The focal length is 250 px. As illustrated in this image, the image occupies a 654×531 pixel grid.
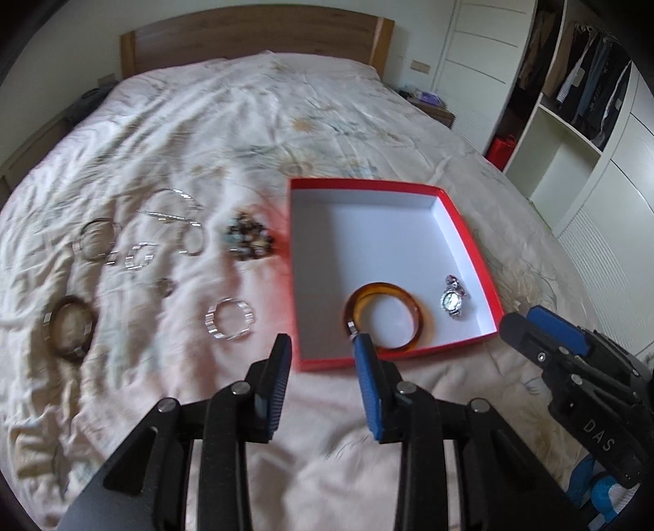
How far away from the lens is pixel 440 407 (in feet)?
0.22

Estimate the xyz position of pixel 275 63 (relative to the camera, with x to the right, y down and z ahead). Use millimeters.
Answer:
(-235, -1026, 880)

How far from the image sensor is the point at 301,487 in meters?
0.14

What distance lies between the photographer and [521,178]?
1199 mm

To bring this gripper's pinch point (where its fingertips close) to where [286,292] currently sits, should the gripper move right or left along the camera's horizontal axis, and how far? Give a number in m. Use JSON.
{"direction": "left", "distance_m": 0.034}

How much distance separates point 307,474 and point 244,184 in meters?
0.33

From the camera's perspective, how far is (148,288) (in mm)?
214

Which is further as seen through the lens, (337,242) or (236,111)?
(236,111)

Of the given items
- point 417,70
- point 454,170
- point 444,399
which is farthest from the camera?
point 417,70

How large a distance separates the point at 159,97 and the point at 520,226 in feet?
4.04

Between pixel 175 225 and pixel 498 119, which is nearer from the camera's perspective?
pixel 175 225

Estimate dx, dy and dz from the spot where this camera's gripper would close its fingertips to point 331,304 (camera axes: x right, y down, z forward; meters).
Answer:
(0.008, -0.007, 0.101)

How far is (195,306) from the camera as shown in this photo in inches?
8.17

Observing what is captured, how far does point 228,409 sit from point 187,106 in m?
0.81

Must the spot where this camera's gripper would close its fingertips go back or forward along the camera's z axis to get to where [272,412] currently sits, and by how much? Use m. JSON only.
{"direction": "back", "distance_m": 0.057}

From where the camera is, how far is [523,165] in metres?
1.12

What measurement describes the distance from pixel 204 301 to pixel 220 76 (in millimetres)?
1085

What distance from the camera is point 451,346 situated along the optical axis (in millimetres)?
188

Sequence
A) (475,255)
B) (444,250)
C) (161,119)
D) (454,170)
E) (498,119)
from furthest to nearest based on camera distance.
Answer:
1. (498,119)
2. (161,119)
3. (454,170)
4. (444,250)
5. (475,255)

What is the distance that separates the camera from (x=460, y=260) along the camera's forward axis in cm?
27.3

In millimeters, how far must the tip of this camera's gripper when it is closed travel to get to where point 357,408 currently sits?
89

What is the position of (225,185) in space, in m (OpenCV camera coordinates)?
(-0.137, -0.125, 0.315)

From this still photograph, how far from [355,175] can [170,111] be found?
0.63 meters

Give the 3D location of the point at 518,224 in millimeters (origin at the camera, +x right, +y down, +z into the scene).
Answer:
(355, -93, 348)

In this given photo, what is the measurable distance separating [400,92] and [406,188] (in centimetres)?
166.7

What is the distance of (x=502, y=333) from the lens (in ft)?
0.40
